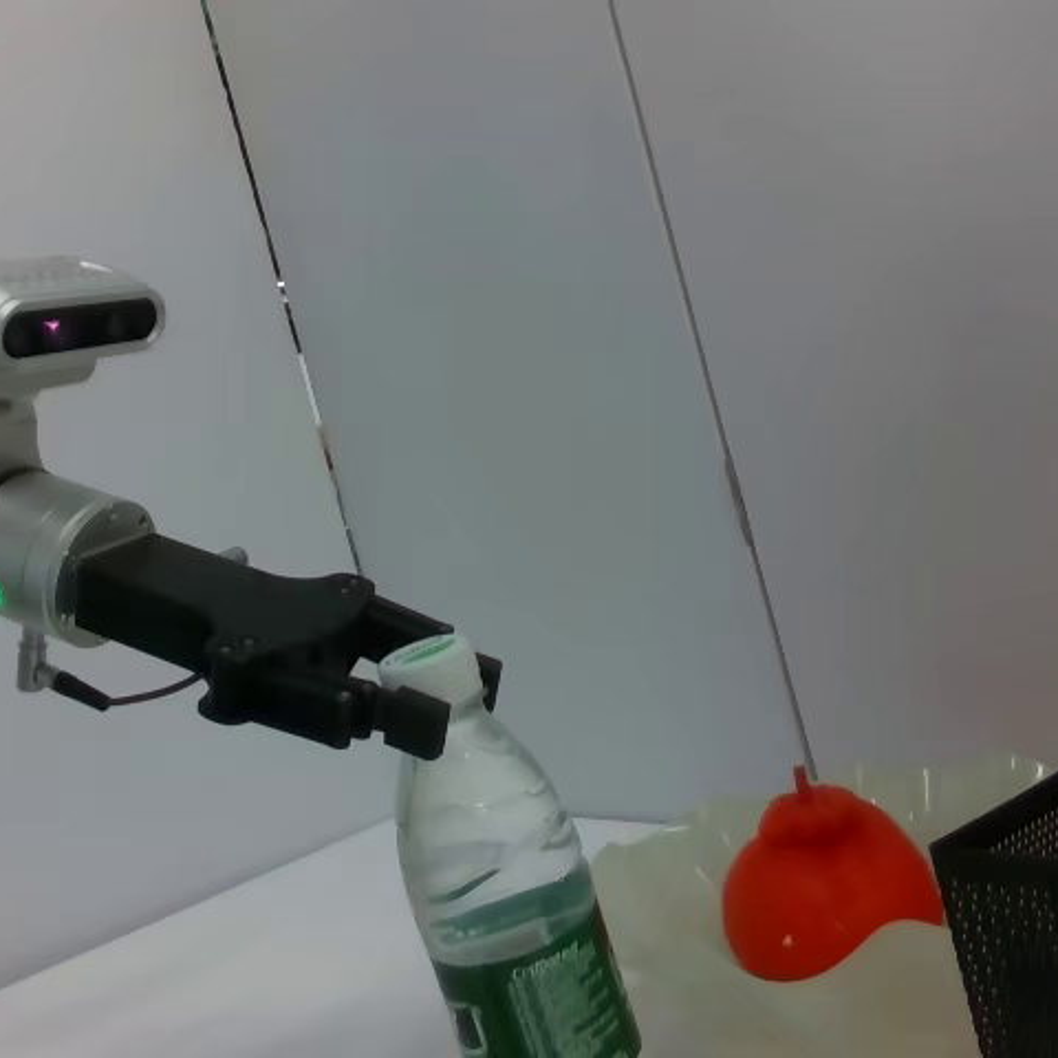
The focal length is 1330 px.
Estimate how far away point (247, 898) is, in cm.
92.4
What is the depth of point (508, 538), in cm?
88.8
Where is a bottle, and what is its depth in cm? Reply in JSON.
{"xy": [505, 918], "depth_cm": 44.2}
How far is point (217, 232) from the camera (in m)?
1.016
